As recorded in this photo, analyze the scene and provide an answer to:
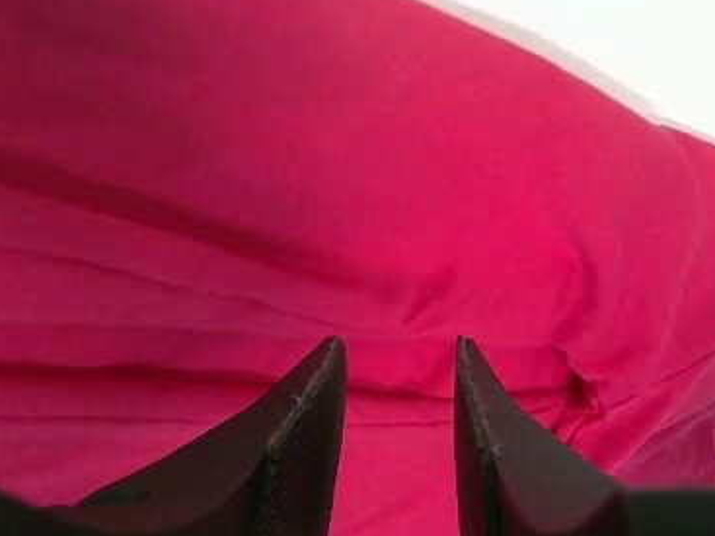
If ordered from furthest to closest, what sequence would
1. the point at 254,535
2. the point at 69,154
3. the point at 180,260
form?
the point at 180,260 → the point at 69,154 → the point at 254,535

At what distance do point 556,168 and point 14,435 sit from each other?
0.175m

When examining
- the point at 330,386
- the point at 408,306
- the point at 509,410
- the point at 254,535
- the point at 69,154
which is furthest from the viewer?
the point at 408,306

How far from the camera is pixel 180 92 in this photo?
0.174m

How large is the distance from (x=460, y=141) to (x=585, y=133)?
0.053m

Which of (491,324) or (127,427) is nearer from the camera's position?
(127,427)

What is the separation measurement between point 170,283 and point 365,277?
6.0 centimetres

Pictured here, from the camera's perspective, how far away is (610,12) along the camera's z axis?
0.241 meters

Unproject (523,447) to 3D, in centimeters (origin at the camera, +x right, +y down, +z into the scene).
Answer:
(2.0, 2.1, 9.0)

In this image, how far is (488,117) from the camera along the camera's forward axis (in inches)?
8.89

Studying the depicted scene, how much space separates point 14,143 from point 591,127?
175mm

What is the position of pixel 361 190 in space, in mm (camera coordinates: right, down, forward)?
(1, -21, 212)

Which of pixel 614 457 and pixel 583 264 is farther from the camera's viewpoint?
pixel 614 457

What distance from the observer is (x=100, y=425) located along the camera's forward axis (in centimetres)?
20.0

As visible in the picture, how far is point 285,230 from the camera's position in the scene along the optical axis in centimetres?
20.5

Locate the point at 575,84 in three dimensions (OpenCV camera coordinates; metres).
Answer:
(0.070, -0.059, 0.240)

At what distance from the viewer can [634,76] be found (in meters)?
0.262

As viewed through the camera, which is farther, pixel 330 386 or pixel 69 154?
pixel 69 154

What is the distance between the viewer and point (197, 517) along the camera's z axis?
6.7 cm

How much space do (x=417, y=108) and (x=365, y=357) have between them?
81 mm

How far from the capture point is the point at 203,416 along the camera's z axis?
215 mm

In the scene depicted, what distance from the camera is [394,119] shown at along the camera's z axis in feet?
0.683

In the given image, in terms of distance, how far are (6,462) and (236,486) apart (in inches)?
5.27
